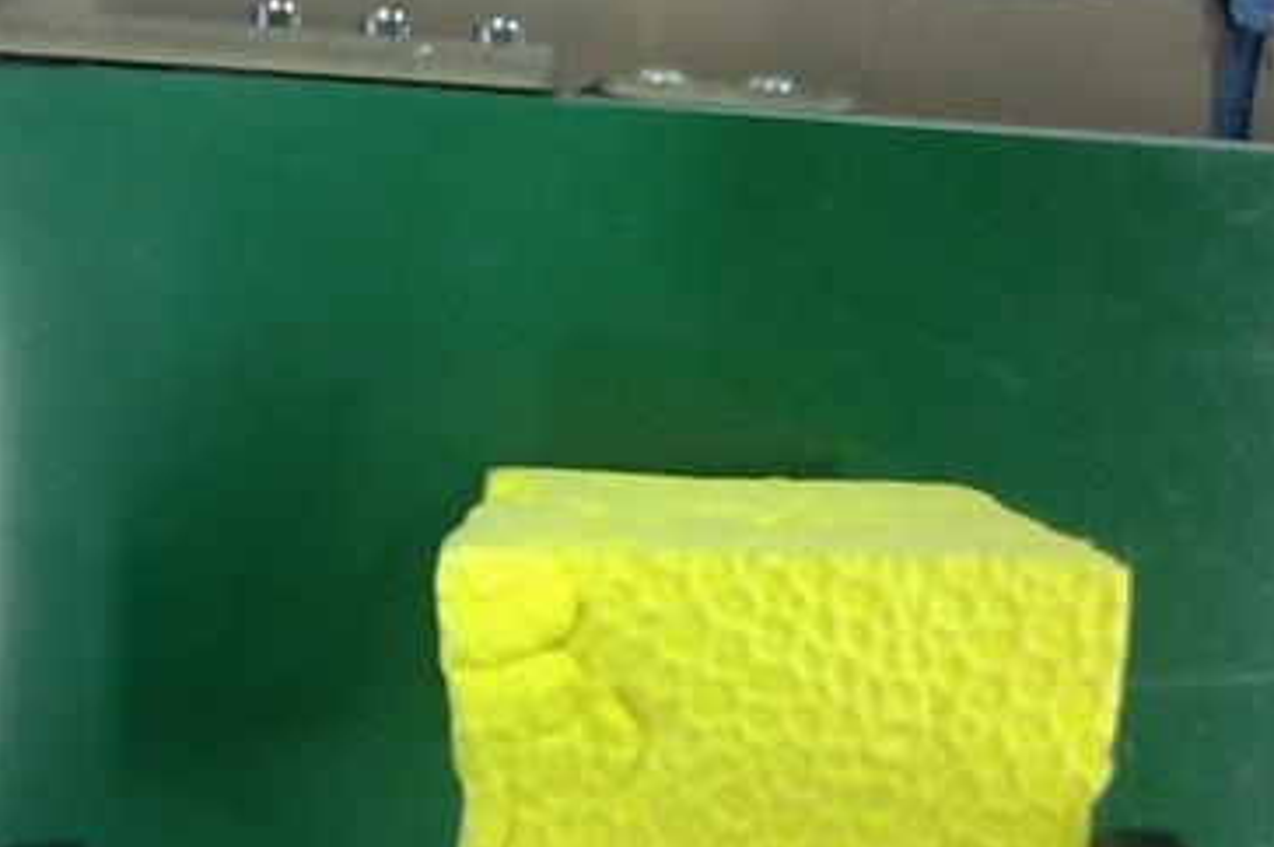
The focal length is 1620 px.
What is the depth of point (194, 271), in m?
0.194
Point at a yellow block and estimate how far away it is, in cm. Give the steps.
Pixel: (782, 827)
Opposite edges: (458, 801), (1095, 805)
Apparent size = sqrt((1095 - 458)**2 + (805 - 801)**2) = 637 px
Physical size ~ 5.6 cm
Distance = focal length * physical size / apparent size = 1620 * 5.6 / 637 = 14.2 cm
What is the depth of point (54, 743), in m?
0.193
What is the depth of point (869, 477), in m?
0.203
